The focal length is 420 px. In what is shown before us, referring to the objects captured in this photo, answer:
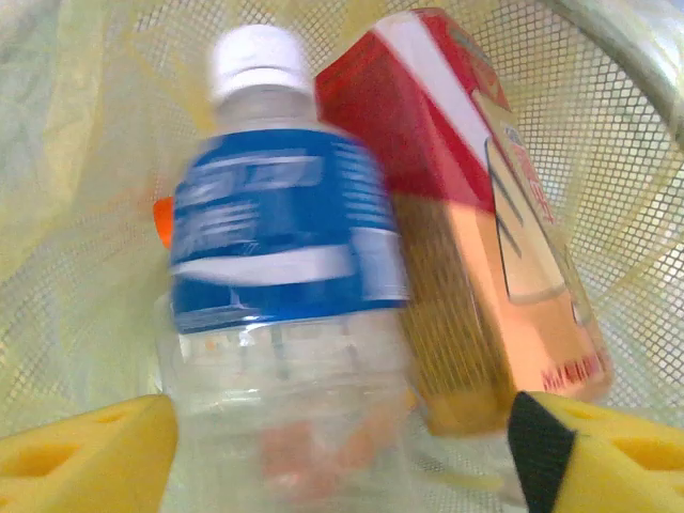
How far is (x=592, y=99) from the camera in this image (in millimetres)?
178

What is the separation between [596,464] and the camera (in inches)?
2.55

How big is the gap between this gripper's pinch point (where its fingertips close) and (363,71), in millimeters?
105

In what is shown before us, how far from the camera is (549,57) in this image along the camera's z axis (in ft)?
0.591

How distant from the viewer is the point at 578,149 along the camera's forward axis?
0.191 m

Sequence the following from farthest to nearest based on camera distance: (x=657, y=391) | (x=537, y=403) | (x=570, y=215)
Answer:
(x=570, y=215), (x=657, y=391), (x=537, y=403)

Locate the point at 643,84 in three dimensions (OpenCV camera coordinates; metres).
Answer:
(0.120, -0.068, 0.163)

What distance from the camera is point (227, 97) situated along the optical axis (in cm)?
12.4

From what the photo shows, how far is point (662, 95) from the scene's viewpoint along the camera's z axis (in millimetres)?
160

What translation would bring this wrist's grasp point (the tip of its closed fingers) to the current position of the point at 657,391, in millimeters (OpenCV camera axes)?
(120, 15, 64)

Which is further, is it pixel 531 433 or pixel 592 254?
pixel 592 254

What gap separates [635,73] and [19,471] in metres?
0.222

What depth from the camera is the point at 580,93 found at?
0.591 ft

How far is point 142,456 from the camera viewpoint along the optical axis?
78 mm

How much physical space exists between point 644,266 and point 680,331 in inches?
1.18

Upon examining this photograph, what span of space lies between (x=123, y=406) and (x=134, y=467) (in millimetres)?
13

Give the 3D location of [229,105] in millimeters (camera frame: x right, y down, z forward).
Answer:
(-32, -45, 124)

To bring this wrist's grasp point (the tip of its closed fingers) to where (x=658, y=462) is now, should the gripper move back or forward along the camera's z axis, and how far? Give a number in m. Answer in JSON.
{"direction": "back", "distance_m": 0.023}

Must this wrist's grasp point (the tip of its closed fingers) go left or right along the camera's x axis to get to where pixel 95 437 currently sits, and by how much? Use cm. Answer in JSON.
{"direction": "left", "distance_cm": 4.2}

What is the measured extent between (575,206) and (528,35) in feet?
0.265

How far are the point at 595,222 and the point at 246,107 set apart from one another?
166mm

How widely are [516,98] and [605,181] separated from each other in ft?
0.182

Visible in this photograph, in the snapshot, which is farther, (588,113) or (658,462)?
(588,113)

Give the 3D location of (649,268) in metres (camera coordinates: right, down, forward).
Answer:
(0.131, 0.005, 0.174)

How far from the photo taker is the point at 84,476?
6.1cm

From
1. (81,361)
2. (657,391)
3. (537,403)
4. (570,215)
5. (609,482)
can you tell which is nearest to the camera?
(609,482)

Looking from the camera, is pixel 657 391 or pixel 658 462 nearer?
pixel 658 462
